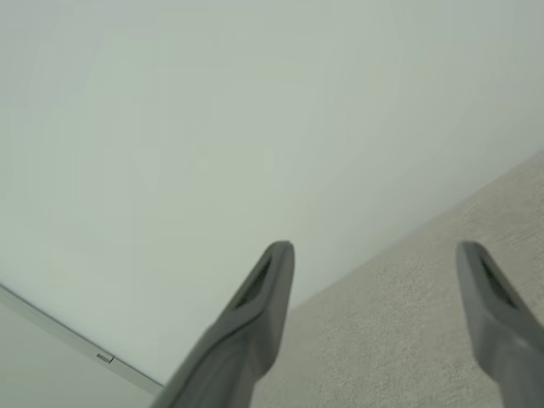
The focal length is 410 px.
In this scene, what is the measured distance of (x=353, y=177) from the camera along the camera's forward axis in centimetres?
65.3

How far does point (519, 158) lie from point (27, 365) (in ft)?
3.660

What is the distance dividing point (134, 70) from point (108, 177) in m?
0.215

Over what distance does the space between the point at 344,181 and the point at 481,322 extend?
0.596 meters

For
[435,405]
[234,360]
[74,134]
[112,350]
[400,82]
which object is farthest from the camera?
[112,350]

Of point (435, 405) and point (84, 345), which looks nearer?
point (435, 405)

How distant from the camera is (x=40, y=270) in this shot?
1.011m

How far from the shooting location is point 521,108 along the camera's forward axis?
0.517 metres

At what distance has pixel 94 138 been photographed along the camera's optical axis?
0.781m

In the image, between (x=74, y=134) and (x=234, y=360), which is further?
(x=74, y=134)

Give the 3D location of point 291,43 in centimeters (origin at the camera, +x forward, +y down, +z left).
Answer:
(59.0, -22.3, -2.9)

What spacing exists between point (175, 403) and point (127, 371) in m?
1.170

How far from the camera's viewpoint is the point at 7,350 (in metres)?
1.025

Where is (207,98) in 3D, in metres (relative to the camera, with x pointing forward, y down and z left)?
(0.673, -0.162, 0.094)

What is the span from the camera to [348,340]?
0.389m

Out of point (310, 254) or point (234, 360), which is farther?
point (310, 254)

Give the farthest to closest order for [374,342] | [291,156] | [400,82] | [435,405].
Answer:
[291,156] > [400,82] > [374,342] > [435,405]

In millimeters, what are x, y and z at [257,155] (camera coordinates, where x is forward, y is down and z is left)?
(693, -79, 21)

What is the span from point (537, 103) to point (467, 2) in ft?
0.548

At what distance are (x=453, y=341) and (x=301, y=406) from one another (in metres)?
0.169

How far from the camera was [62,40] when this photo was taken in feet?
2.300

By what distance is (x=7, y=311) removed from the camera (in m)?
1.069

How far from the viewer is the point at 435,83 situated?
1.784ft
